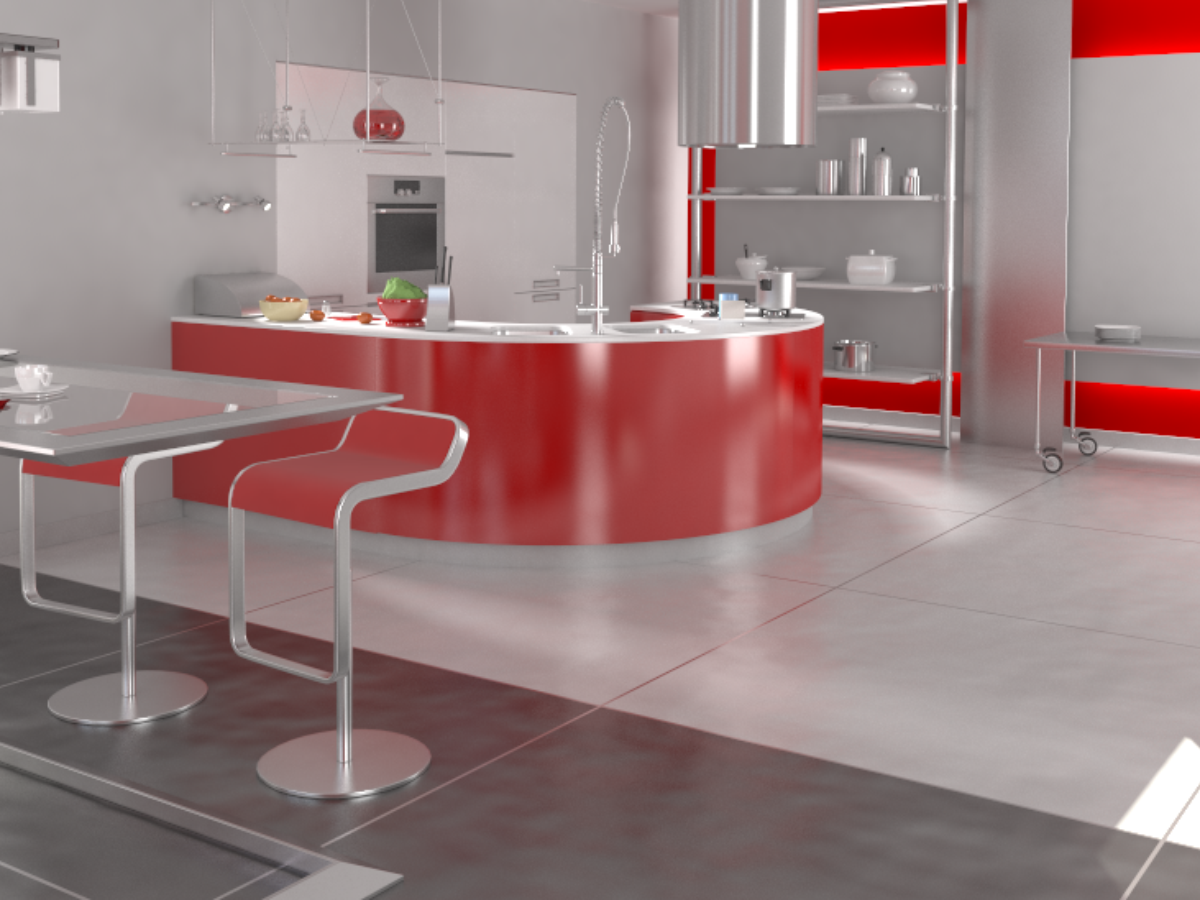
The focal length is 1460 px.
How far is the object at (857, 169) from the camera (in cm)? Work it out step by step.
Edges: (858, 137), (857, 195)
Physical size ≈ 33.9 cm
Size in the image = √((858 - 857)² + (195 - 137)²) = 58 px
Distance from the camera = focal length × physical size / size in the image = 1460 × 33.9 / 58 = 853.3 cm
